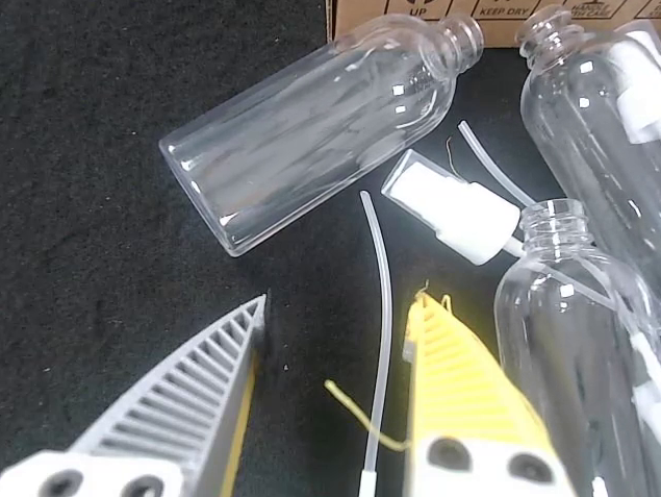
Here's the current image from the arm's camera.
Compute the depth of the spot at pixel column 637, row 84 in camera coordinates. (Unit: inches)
approx. 5.7 inches
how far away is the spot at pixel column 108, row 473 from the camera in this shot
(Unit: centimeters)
approx. 7.3 centimeters
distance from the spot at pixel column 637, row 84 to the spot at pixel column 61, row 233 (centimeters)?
approx. 19.9 centimeters
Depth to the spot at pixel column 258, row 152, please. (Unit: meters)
approx. 0.138 meters
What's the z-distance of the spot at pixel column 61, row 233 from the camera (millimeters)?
approx. 172 millimeters
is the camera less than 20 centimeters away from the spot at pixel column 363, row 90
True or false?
true
